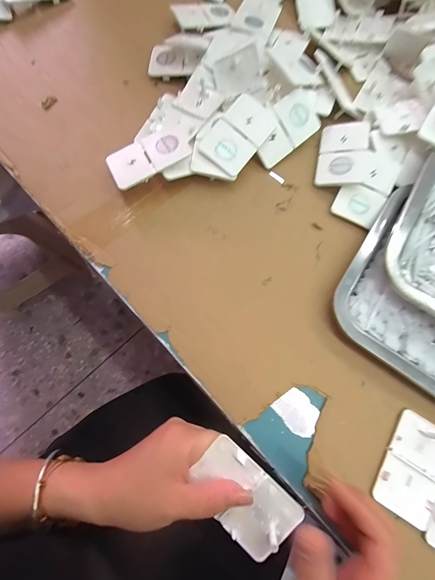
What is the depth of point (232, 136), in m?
0.307
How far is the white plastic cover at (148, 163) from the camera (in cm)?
30.1
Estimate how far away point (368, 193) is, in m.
0.318
